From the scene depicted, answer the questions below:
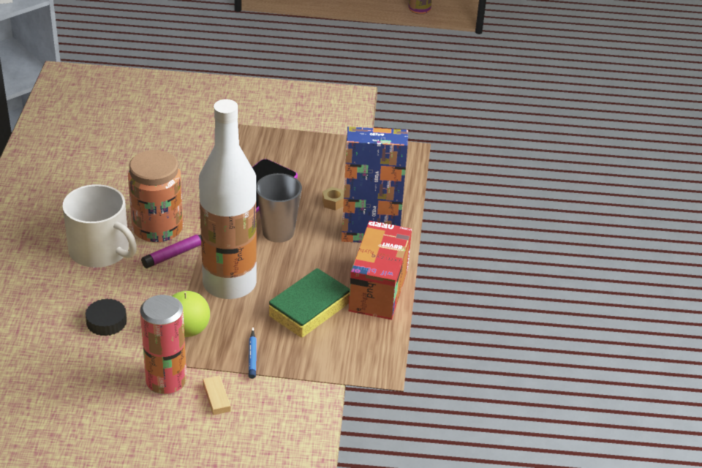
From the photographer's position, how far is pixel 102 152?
2.089 metres

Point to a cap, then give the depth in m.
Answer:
(106, 316), 1.778 m

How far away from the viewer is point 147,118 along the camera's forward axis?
2.164 meters

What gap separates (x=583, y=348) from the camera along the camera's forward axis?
2.770 m

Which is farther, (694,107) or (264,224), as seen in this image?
(694,107)

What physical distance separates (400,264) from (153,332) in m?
0.365

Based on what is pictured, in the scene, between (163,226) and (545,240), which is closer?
(163,226)

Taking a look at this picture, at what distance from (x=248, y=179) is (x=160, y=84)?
1.891 ft

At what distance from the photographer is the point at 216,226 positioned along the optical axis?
175.7 centimetres

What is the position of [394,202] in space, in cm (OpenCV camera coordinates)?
(6.3, -4.6, 189.2)

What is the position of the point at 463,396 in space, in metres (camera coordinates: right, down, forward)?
(0.226, 0.328, 2.649)

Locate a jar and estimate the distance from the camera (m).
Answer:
(155,196), 1.865 m

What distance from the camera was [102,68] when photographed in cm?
227.2

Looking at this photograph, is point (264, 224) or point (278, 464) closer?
point (278, 464)

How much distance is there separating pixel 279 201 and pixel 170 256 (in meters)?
0.177

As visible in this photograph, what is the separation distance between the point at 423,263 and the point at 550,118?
2.258 ft

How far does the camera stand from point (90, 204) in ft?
6.267

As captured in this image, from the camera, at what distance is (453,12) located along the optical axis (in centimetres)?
378.6

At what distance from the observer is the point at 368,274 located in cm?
177.8
